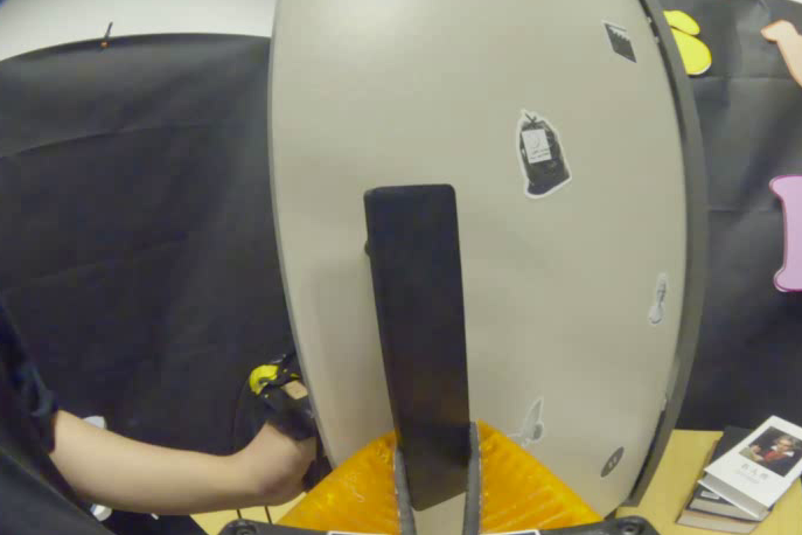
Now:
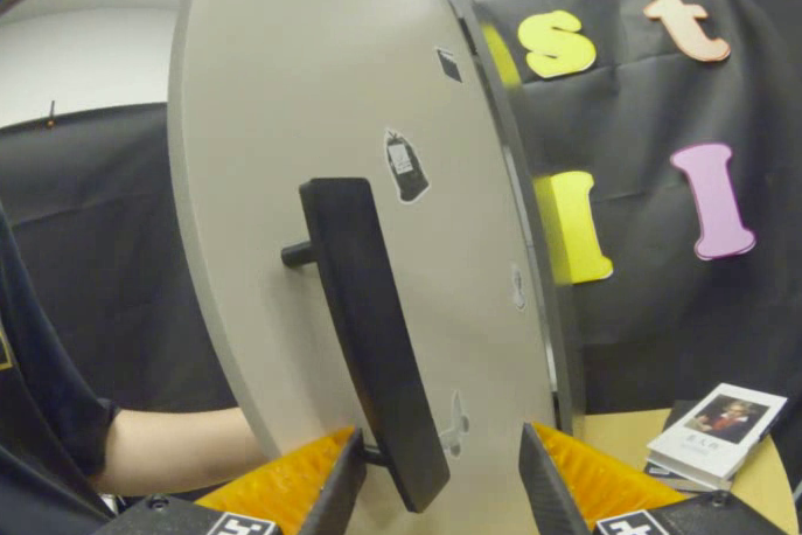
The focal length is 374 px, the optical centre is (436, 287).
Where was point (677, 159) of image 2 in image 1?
[776, 185]
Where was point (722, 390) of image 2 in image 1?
[772, 422]
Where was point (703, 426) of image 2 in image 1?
[755, 456]
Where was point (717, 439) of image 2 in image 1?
[767, 470]
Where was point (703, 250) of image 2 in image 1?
[781, 281]
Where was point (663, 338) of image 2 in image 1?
[723, 360]
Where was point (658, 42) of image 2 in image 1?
[772, 65]
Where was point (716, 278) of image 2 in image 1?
[785, 311]
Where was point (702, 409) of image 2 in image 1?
[755, 438]
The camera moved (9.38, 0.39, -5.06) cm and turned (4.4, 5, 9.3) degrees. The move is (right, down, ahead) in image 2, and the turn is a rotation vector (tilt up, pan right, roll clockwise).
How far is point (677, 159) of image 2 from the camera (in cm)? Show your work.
Match in image 1: (776, 185)
Lens distortion: too large to triangulate
Depth ≈ 63.1 cm
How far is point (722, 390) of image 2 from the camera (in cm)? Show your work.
Match in image 1: (772, 422)
Lens distortion: too large to triangulate
Depth ≈ 51.4 cm
